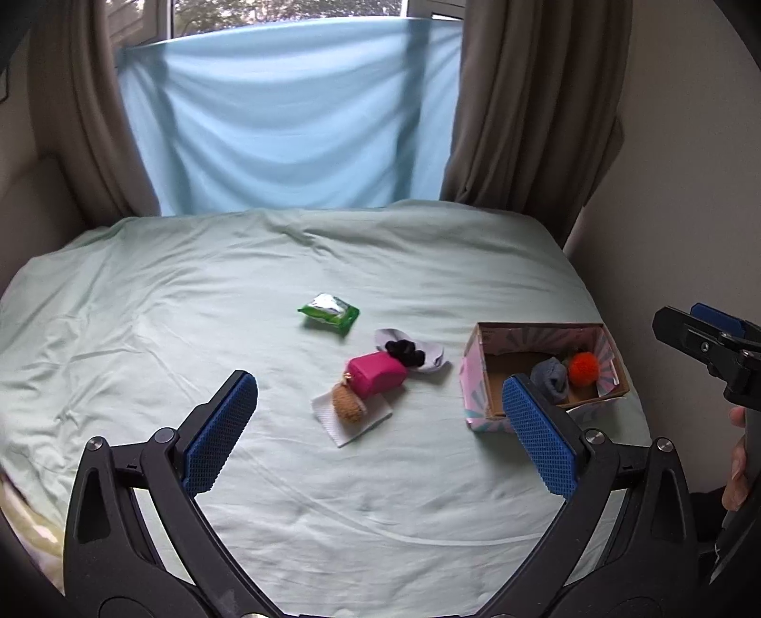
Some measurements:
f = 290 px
Please work out how wide the pink soft block at (376, 372) is.
The pink soft block at (376, 372): about 67 millimetres.
Measure the width of the green packet at (328, 310) from the image.
57 millimetres
Length of the green packet at (328, 310) (longest side)?
95 millimetres, roughly.
